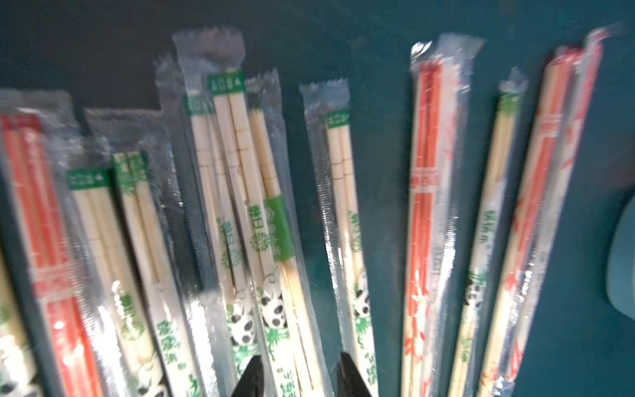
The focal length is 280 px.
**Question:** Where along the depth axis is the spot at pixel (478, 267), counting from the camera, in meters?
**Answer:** 0.178 m

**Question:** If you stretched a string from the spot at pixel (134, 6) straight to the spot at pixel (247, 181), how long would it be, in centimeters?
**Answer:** 6.2 cm

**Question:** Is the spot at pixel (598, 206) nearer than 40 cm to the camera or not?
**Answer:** yes

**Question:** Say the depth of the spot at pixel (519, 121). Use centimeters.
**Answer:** 16.2 cm

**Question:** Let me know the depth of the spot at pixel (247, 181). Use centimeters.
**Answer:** 10.6 cm

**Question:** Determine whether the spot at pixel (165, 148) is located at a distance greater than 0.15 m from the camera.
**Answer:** no

